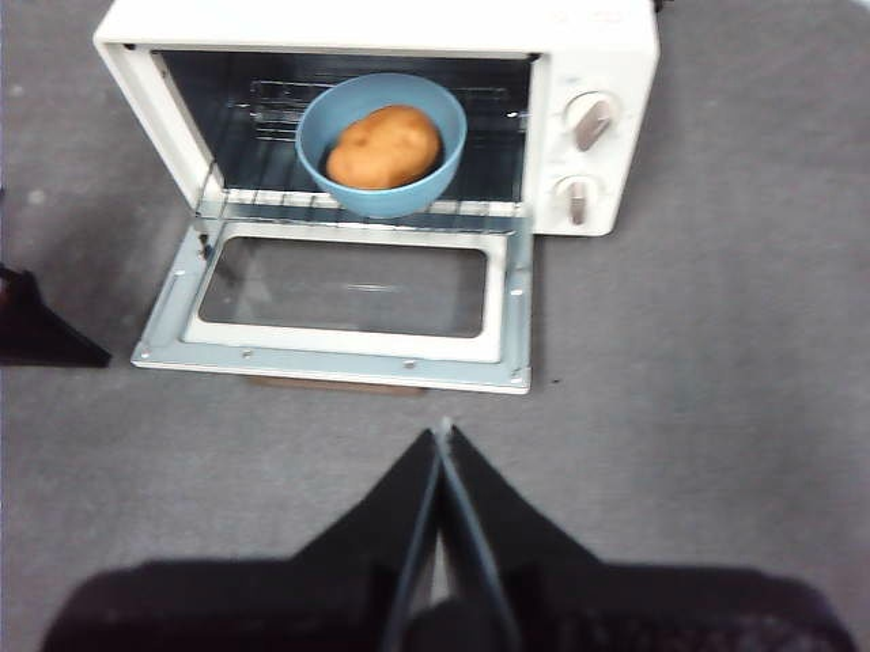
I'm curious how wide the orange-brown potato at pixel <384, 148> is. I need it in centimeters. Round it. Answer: 6 centimeters.
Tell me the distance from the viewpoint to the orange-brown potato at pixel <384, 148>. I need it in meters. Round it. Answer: 0.42 meters.
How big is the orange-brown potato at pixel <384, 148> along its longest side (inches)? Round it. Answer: 3 inches.
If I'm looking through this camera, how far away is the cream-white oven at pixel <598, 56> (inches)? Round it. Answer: 15 inches.
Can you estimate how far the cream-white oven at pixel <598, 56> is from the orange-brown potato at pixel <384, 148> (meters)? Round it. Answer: 0.15 meters.
